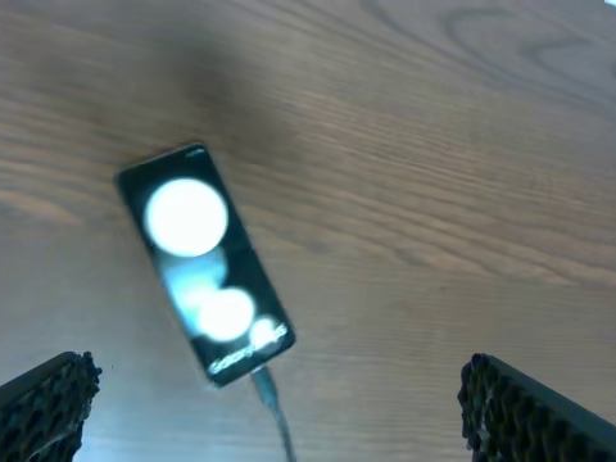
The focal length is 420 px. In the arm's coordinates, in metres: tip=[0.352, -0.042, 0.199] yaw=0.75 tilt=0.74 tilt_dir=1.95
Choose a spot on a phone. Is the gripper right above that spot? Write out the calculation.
Phone: at (202, 263)
Spot straight below the gripper: (182, 341)
Offset right in the picture: about 0.009 m
Offset up in the picture: about 0.053 m
Picture right, in the arm's axes = (cos(yaw), sin(yaw)) = (cos(0.75), sin(0.75)) = (0.732, 0.682)
Picture up, in the arm's axes = (-sin(yaw), cos(yaw)) = (-0.682, 0.732)
Move = offset right * picture right + offset up * picture up = 0.009 * (0.732, 0.682) + 0.053 * (-0.682, 0.732) = (-0.030, 0.045) m
Goal = tip + move = (0.352, -0.042) + (-0.030, 0.045) = (0.322, 0.003) m
Distance to move = sqrt((-0.030)^2 + 0.045^2) = 0.054 m
Lined up (within 0.02 m)? 0.054 >= 0.02, so no
